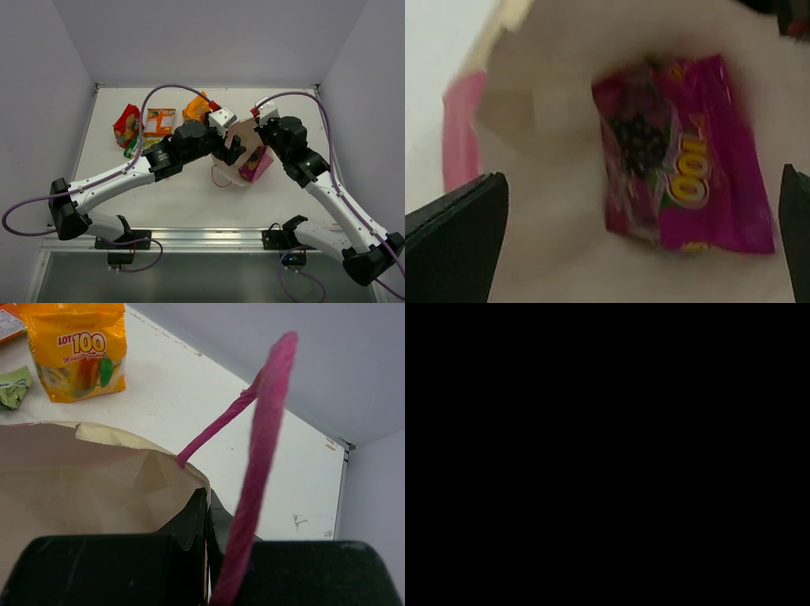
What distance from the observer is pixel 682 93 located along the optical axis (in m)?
0.353

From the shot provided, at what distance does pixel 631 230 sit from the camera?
1.283 ft

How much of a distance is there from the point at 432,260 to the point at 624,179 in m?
0.287

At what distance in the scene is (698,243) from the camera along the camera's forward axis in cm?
33.7

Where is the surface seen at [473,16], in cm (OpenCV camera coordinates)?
(-13.8, -14.1, 53.2)

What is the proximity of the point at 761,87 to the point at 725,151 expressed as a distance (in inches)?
2.16

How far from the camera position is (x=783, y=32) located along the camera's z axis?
17.9 cm

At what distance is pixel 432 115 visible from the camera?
48.6 centimetres

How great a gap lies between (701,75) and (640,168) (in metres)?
0.083

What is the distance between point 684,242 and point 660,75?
0.121 m

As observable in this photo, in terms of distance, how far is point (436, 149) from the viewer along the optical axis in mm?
473

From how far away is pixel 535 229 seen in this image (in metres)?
0.426

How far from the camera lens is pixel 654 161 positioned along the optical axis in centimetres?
36.2

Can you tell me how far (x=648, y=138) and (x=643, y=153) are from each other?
0.012 meters

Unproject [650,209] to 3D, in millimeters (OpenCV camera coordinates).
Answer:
(31, 41, 359)

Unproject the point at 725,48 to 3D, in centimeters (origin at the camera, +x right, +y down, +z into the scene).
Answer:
(7.6, -6.6, 31.1)

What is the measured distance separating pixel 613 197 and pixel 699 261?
3.75 inches

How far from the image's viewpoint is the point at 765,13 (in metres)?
0.182
